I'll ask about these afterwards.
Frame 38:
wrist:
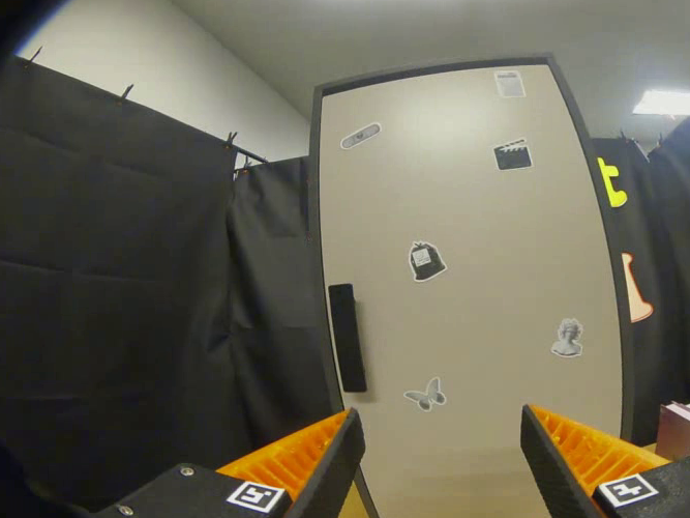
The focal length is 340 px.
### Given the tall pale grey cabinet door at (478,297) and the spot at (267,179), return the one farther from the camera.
the spot at (267,179)

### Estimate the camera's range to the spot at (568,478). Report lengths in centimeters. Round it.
7 cm

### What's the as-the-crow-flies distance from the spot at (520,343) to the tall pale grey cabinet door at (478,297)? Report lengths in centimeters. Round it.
8 cm

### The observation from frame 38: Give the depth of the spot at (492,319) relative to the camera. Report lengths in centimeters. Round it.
34 cm

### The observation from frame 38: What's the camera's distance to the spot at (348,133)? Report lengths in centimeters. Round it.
44 cm

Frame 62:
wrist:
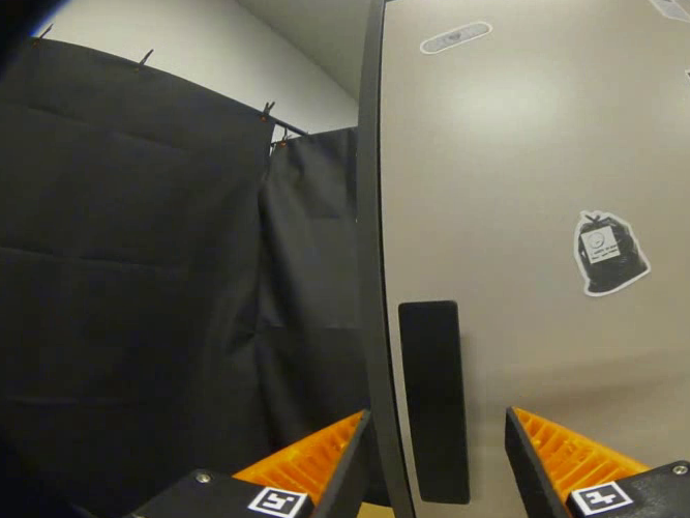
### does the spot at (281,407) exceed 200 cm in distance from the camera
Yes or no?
no

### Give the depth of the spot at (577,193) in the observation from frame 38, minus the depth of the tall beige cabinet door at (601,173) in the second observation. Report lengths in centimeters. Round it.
17 cm

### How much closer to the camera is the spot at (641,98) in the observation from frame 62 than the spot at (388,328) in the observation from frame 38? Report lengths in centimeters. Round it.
25 cm

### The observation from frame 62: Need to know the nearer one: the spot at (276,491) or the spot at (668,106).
the spot at (276,491)

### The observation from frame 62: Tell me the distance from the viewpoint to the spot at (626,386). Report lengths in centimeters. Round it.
12 cm

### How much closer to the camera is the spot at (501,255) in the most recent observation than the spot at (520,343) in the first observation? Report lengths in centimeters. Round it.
15 cm

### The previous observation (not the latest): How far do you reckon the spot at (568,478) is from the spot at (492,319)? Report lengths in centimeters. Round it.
29 cm

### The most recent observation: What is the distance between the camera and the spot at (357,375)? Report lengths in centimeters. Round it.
96 cm

